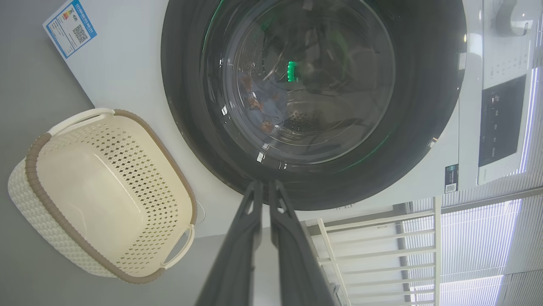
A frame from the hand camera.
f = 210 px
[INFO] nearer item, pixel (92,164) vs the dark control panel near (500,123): The dark control panel near (500,123)
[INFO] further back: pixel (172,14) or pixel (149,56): Pixel (149,56)
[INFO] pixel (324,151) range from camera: 418 millimetres
